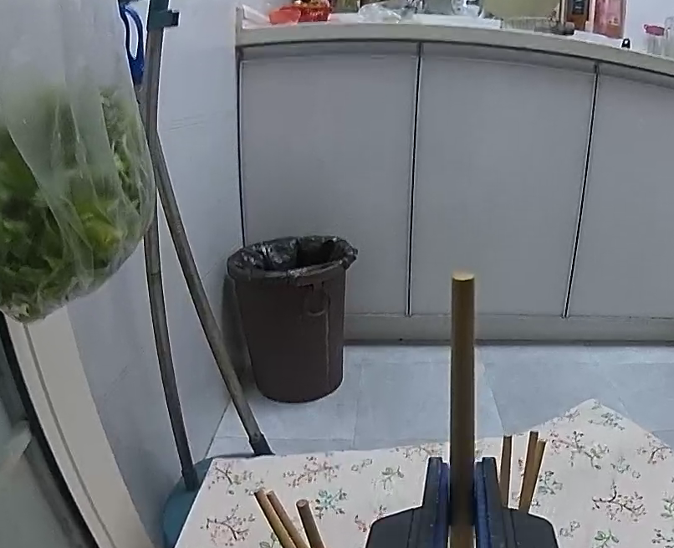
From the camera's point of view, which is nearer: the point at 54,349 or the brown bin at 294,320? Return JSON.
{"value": "point at 54,349"}

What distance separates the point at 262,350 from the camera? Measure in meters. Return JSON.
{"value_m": 1.070}

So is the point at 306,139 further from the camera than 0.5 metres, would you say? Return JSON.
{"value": true}

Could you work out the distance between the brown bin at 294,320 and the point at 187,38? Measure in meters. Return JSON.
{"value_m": 0.577}

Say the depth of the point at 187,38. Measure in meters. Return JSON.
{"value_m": 0.812}

